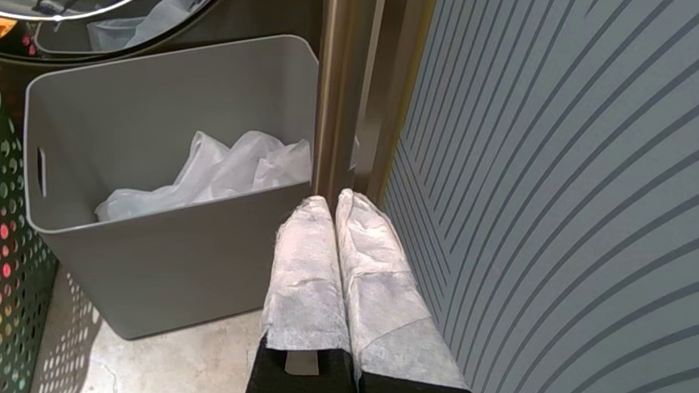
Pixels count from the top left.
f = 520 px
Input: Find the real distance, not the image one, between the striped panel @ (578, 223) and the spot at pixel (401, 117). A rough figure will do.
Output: 20 cm.
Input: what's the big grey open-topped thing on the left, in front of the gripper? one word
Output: Bin
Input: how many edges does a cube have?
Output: 12 edges
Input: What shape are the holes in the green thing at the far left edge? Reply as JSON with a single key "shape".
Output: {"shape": "round"}
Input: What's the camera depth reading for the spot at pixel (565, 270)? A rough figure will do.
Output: 23 cm.
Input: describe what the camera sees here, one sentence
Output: A gripper with two fingers wrapped in whitish tape points toward a grey bin with white plastic inside, with a shiny bronze-coloured frame and a grey panel with dark curved lines to the right and part of a green perforated container at the left edge.
